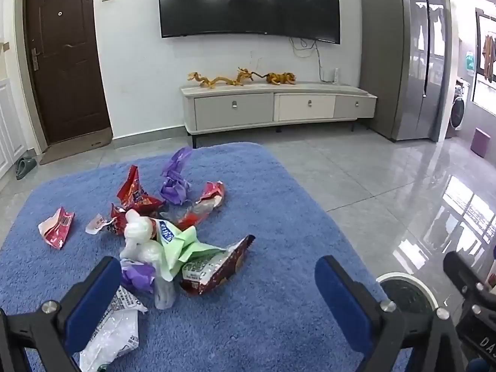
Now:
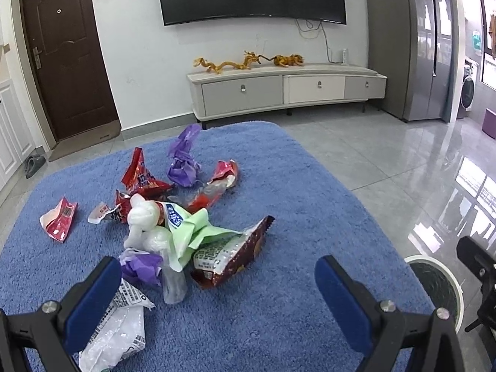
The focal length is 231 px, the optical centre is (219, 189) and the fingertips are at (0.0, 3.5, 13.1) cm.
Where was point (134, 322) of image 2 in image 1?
[129, 324]
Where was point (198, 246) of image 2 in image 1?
[187, 259]
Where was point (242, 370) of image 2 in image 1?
[223, 368]
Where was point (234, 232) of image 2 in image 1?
[218, 249]
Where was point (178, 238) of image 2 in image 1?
[169, 252]
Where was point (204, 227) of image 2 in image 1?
[192, 243]
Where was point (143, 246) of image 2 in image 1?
[138, 258]
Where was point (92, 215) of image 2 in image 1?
[89, 226]
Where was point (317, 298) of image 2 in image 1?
[289, 308]
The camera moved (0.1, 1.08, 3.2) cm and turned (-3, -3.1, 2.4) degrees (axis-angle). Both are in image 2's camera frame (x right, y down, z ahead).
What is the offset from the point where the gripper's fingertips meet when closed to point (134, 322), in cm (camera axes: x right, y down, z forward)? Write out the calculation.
In image 1: (129, 324)
Lens distortion: too large to triangulate
Depth by eye ≈ 16.5 cm
Right of the camera ≈ -7.3 cm
Down from the camera ≈ 11.4 cm
Offset = (right, down, depth) - fingertips = (-7.3, 11.4, 16.5) - (0.0, 3.5, 13.1) = (-7.3, 7.9, 3.4) cm
Would closing now pinch that exact spot? no
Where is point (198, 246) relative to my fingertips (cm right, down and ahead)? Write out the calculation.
In image 1: (187, 259)
Lens distortion: small
With the camera's turn undone = (187, 259) rotated by (3, 3.1, -2.4) degrees = (203, 247)
Disparity in x = 203 - 198 = 5 px, too small to triangulate
Depth by eye ≈ 21.7 cm
Right of the camera = (x - centre x) · depth / focal length = (198 - 219) · 21.7 / 231 = -2.0 cm
Down from the camera = (y - centre y) · depth / focal length = (246 - 189) · 21.7 / 231 = 5.4 cm
Offset = (right, down, depth) - fingertips = (-2.0, 5.4, 21.7) - (0.0, 3.5, 13.1) = (-2.0, 1.9, 8.6) cm
Would closing now pinch that exact spot? no
